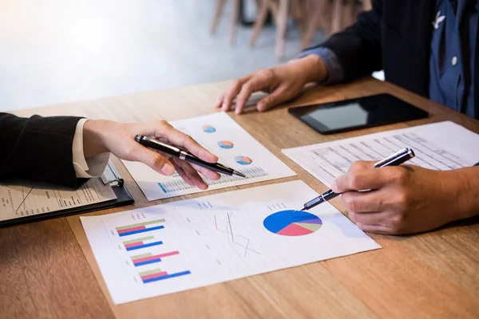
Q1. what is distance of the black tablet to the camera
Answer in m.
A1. ~1.30 m.

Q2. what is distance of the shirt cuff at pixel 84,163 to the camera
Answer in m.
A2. ~1.08 m.

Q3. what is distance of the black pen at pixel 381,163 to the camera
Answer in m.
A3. ~0.98 m.

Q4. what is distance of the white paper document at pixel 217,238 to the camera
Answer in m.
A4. ~0.97 m.

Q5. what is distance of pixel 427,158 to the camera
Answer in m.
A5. ~1.15 m.

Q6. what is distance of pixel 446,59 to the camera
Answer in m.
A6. ~1.42 m.

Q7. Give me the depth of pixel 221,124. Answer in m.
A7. ~1.28 m.

